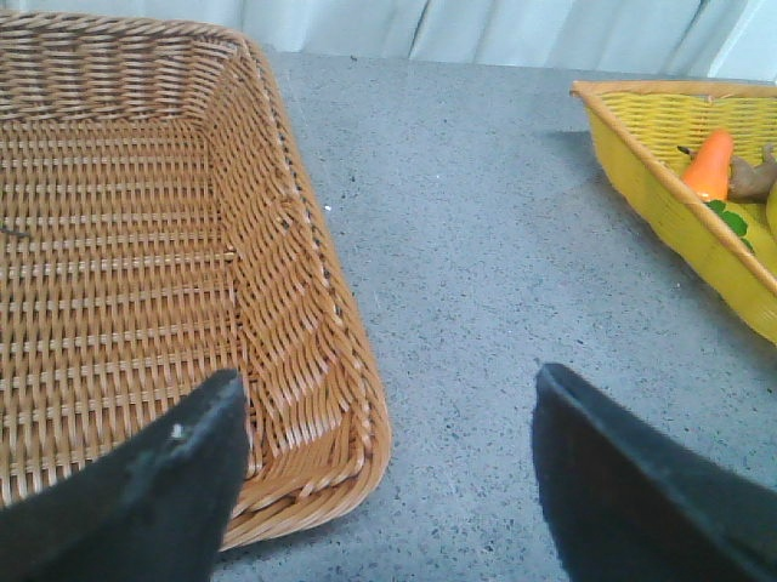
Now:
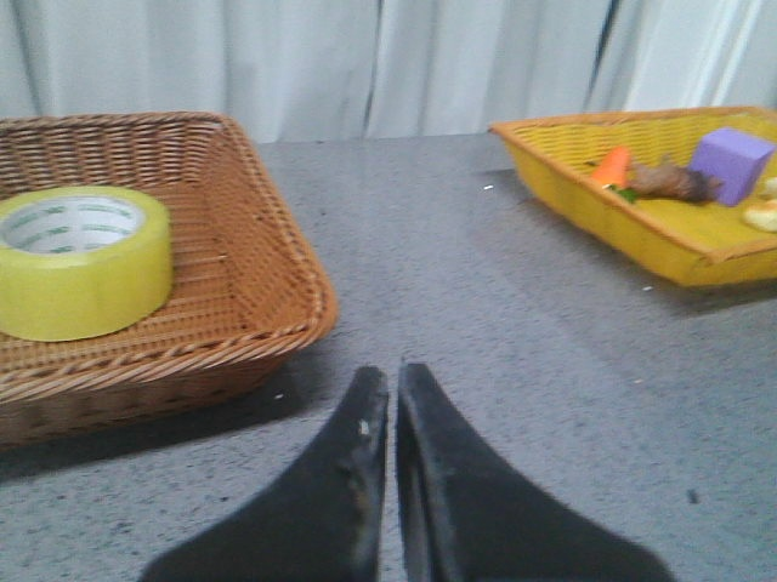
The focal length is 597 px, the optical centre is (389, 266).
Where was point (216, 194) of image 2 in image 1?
[225, 150]
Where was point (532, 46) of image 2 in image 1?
out of view
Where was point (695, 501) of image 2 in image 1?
out of view
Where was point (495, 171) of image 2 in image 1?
[563, 132]
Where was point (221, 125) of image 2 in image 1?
[238, 50]
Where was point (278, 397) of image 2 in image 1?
hidden
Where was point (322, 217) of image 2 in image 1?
[353, 186]
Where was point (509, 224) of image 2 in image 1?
[576, 222]
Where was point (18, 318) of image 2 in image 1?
out of view
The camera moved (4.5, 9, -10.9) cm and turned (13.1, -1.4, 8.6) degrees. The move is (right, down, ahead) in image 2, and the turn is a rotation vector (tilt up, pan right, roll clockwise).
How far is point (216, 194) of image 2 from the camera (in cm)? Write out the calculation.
In image 1: (225, 150)
Lens distortion: small
Without the rotation = (225, 150) rotated by (-13.1, 1.4, -8.6) degrees = (238, 312)
Shift in y = 312 - 194 = 118 px
Pixels from centre = 312 - 266 = 46 px
Depth = (focal length · move down - pixels from centre · move ahead) / shift = (597 · 9 - 46 · (-10.9)) / 118 = (5373 - (-501.4)) / 118 = 5874.4 / 118 = 49.8 cm
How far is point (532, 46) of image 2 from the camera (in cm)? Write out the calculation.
In image 1: out of view, so can't triangulate
Depth by eye ≈ 77.1 cm
